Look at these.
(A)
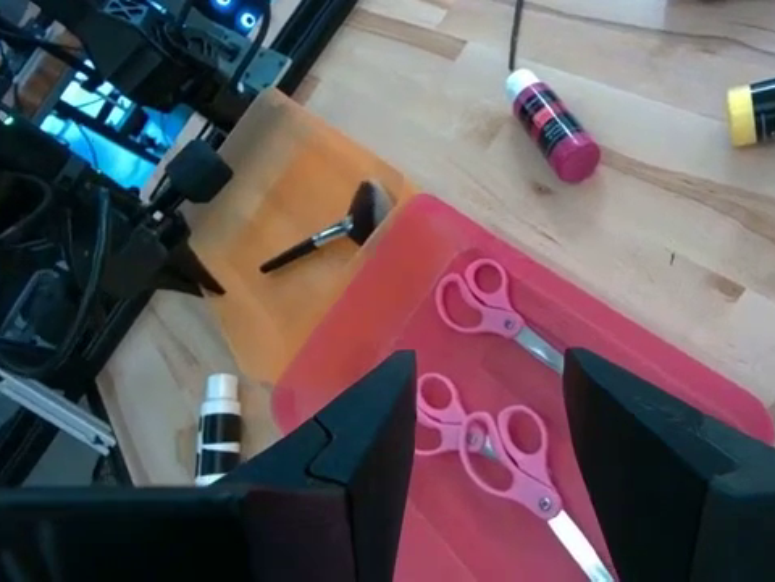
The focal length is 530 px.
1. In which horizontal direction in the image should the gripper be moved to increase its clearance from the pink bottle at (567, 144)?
Left
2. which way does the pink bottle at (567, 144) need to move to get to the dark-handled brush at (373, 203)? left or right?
Left
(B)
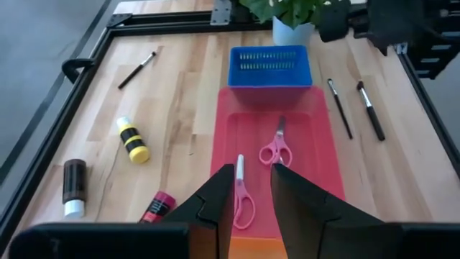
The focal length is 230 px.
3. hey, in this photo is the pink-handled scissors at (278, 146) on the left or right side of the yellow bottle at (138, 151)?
Right
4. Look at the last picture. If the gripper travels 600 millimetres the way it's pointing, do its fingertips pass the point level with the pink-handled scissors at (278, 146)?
Yes
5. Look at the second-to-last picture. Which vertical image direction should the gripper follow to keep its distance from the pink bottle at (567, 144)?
Down
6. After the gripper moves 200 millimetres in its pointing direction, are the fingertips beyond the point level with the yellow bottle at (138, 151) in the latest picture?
No
